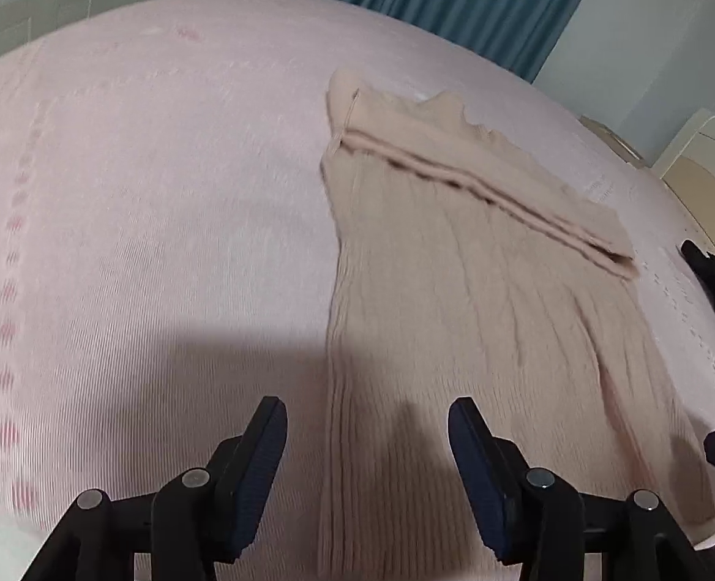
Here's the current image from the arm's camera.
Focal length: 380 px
Measured point to point, the beige ribbed knit sweater at (x=466, y=313) and the pink bed at (x=129, y=191) are 8.3 inches apart.
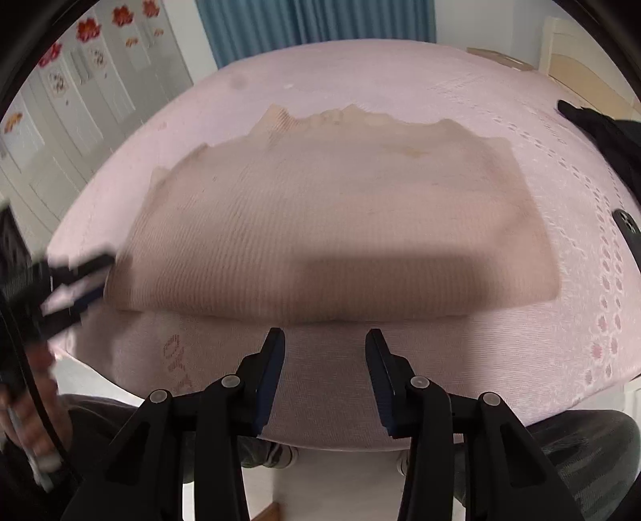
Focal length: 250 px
Measured point to point, the pink bedspread at (x=400, y=80) and the beige ribbed sweater at (x=332, y=224) are 17.8 inches apart.
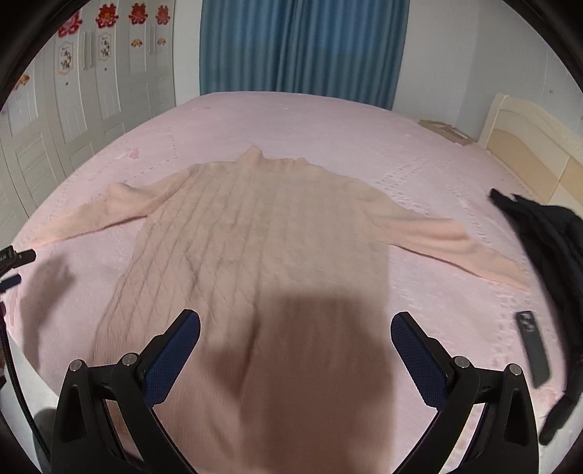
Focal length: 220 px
Measured point to point, the flat box at (x=442, y=131) and the pink bed at (x=328, y=120) are 32.8 inches apart.
